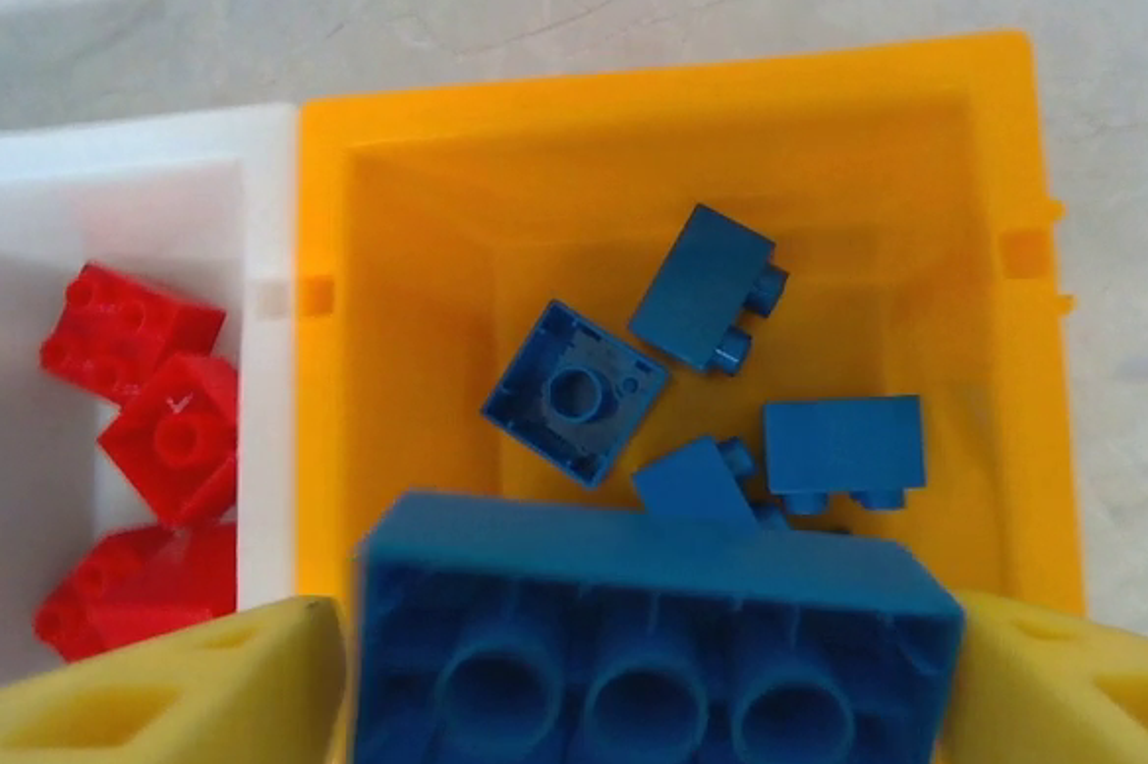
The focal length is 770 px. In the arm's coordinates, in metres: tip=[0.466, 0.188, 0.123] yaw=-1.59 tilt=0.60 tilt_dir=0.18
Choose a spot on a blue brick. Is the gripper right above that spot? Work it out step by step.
Blue brick: at (578, 389)
Where the gripper would land: (632, 635)
Offset right in the image ≈ -0.023 m
Offset up in the image ≈ 0.037 m
Image right, in the arm's axes = (cos(yaw), sin(yaw)) = (cos(-1.59), sin(-1.59)) = (-0.019, -1.000)
Image up, in the arm's axes = (-sin(yaw), cos(yaw)) = (1.000, -0.019)
Move = offset right × image right + offset up × image up = -0.023 × (-0.019, -1.000) + 0.037 × (1.000, -0.019) = (0.037, 0.022) m
Target = tip + move = (0.466, 0.188) + (0.037, 0.022) = (0.503, 0.210) m
Length of the move = √(0.037² + 0.022²) = 0.043 m
Lined up (within 0.02 m)? 0.043 ≥ 0.02, so no
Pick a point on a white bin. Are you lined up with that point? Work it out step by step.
White bin: at (181, 203)
Where the gripper would land: (632, 635)
Offset right in the image ≈ -0.098 m
Offset up in the image ≈ 0.074 m
Image right, in the arm's axes = (cos(yaw), sin(yaw)) = (cos(-1.59), sin(-1.59)) = (-0.019, -1.000)
Image up, in the arm's axes = (-sin(yaw), cos(yaw)) = (1.000, -0.019)
Move = offset right × image right + offset up × image up = -0.098 × (-0.019, -1.000) + 0.074 × (1.000, -0.019) = (0.076, 0.097) m
Target = tip + move = (0.466, 0.188) + (0.076, 0.097) = (0.542, 0.285) m
Length of the move = √(0.076² + 0.097²) = 0.123 m
Lined up (within 0.02 m)? 0.123 ≥ 0.02, so no
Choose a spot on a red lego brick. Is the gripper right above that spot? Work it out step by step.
Red lego brick: at (124, 323)
Where the gripper would land: (632, 635)
Offset right in the image ≈ -0.142 m
Offset up in the image ≈ 0.056 m
Image right, in the arm's axes = (cos(yaw), sin(yaw)) = (cos(-1.59), sin(-1.59)) = (-0.019, -1.000)
Image up, in the arm's axes = (-sin(yaw), cos(yaw)) = (1.000, -0.019)
Move = offset right × image right + offset up × image up = -0.142 × (-0.019, -1.000) + 0.056 × (1.000, -0.019) = (0.059, 0.141) m
Target = tip + move = (0.466, 0.188) + (0.059, 0.141) = (0.525, 0.329) m
Length of the move = √(0.059² + 0.141²) = 0.153 m
Lined up (within 0.02 m)? 0.153 ≥ 0.02, so no
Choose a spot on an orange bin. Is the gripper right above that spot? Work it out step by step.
Orange bin: at (464, 205)
Where the gripper would land: (632, 635)
Offset right in the image ≈ -0.041 m
Offset up in the image ≈ 0.073 m
Image right, in the arm's axes = (cos(yaw), sin(yaw)) = (cos(-1.59), sin(-1.59)) = (-0.019, -1.000)
Image up, in the arm's axes = (-sin(yaw), cos(yaw)) = (1.000, -0.019)
Move = offset right × image right + offset up × image up = -0.041 × (-0.019, -1.000) + 0.073 × (1.000, -0.019) = (0.074, 0.040) m
Target = tip + move = (0.466, 0.188) + (0.074, 0.040) = (0.540, 0.228) m
Length of the move = √(0.074² + 0.040²) = 0.084 m
Lined up (within 0.02 m)? 0.084 ≥ 0.02, so no
